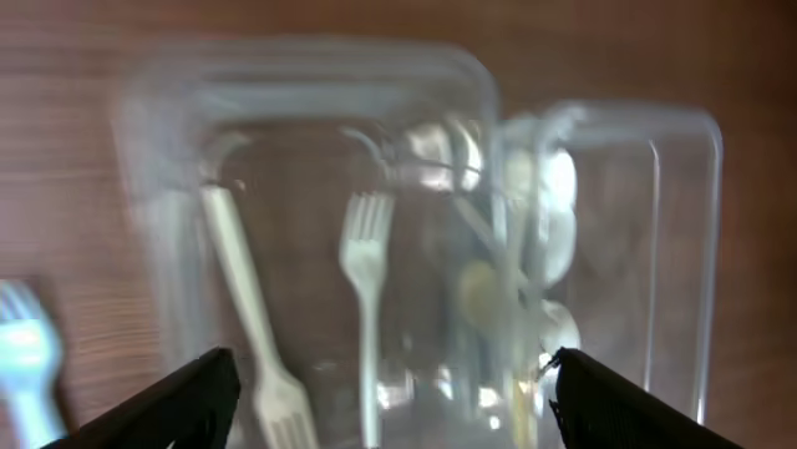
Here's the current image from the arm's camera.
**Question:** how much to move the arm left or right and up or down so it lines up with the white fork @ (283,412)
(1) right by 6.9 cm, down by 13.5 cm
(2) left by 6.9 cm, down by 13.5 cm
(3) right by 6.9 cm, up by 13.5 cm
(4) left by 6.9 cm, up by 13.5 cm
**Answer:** (2) left by 6.9 cm, down by 13.5 cm

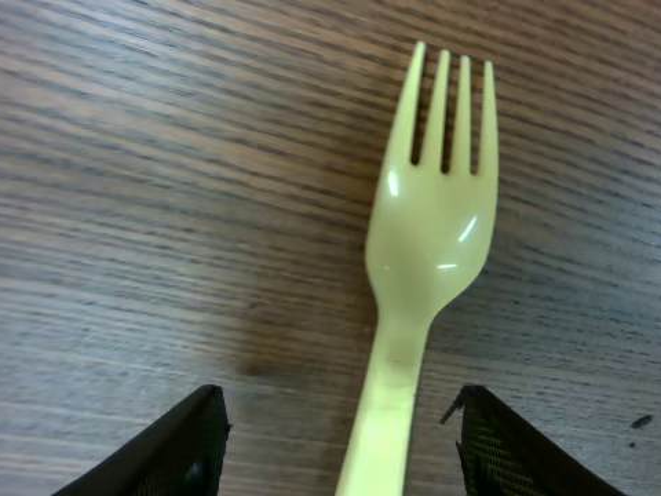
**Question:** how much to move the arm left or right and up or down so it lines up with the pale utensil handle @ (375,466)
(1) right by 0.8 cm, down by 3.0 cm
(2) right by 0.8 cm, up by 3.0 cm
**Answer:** (1) right by 0.8 cm, down by 3.0 cm

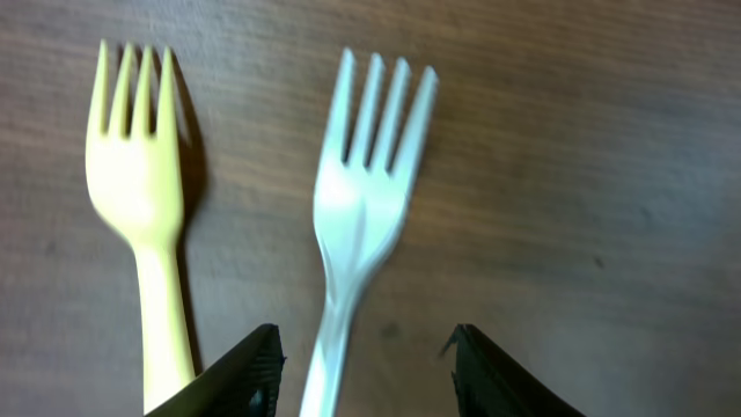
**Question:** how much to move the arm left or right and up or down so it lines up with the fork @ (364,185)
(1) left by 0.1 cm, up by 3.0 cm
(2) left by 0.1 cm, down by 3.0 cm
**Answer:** (1) left by 0.1 cm, up by 3.0 cm

